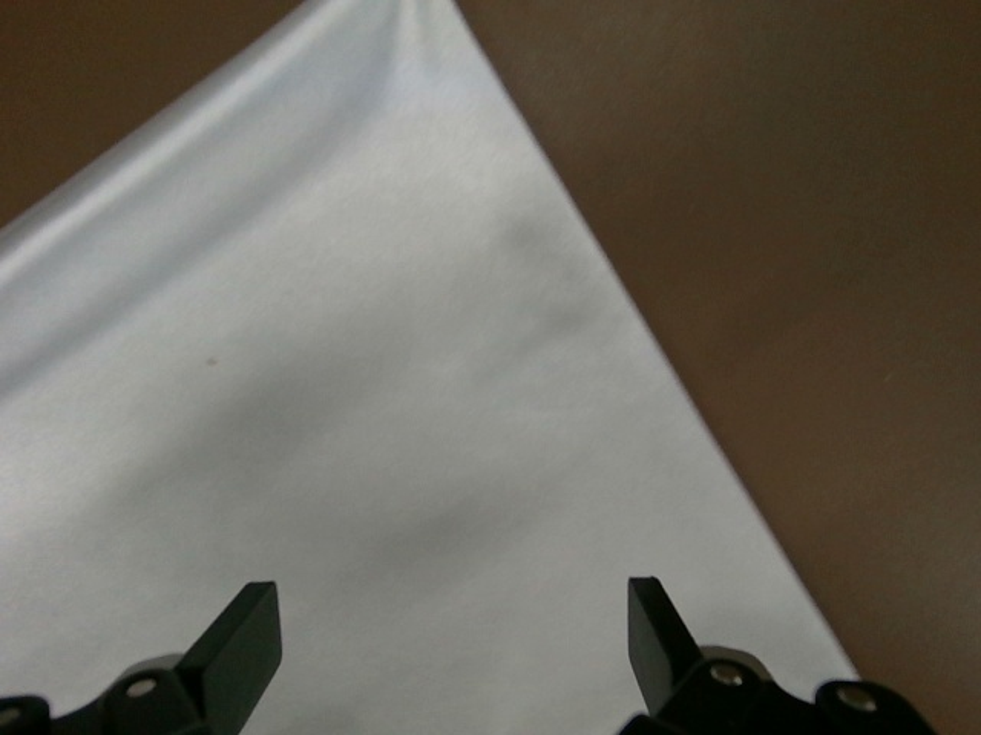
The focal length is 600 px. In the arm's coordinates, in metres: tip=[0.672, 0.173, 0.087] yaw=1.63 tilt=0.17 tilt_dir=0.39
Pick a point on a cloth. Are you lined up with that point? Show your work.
Cloth: at (328, 351)
Spot straight below the gripper: (454, 453)
Error right in the picture ≈ -0.047 m
Error up in the picture ≈ 0.046 m
Picture right, in the arm's axes = (cos(yaw), sin(yaw)) = (cos(1.63), sin(1.63)) = (-0.059, 0.998)
Picture up, in the arm's axes = (-sin(yaw), cos(yaw)) = (-0.998, -0.059)
Move = error right × picture right + error up × picture up = -0.047 × (-0.059, 0.998) + 0.046 × (-0.998, -0.059) = (-0.043, -0.050) m
Goal = tip + move = (0.672, 0.173) + (-0.043, -0.050) = (0.629, 0.123) m
Distance to move = √((-0.043)² + (-0.050)²) = 0.066 m
Lined up (within 0.02 m)? 0.066 ≥ 0.02, so no
